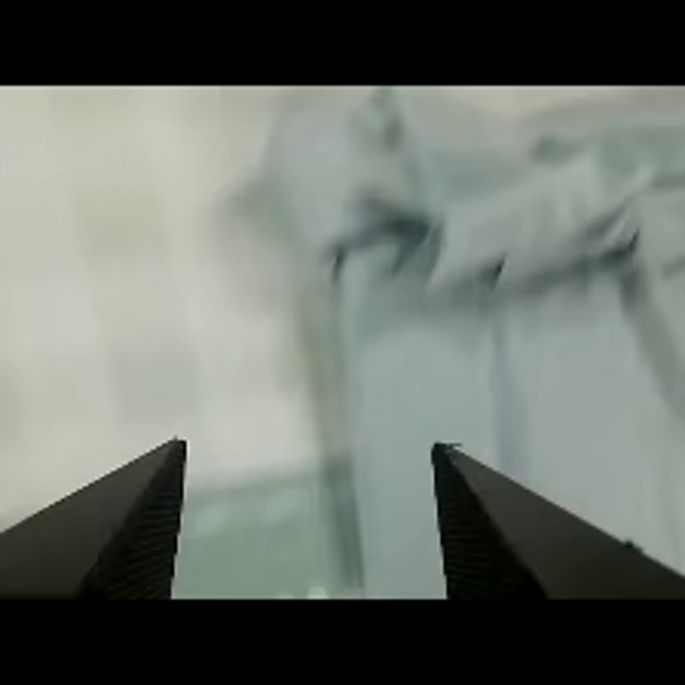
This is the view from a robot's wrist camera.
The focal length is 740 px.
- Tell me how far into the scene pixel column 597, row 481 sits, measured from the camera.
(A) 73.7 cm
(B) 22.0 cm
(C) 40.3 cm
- (C) 40.3 cm
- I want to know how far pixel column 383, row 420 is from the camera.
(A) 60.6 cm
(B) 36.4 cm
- (B) 36.4 cm
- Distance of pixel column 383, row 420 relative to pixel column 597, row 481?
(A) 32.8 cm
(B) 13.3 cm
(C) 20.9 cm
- (B) 13.3 cm
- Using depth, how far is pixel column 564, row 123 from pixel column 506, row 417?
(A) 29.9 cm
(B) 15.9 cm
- (B) 15.9 cm
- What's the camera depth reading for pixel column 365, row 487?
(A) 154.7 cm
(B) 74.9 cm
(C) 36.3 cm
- (C) 36.3 cm
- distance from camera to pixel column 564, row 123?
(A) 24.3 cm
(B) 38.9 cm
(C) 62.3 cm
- (B) 38.9 cm
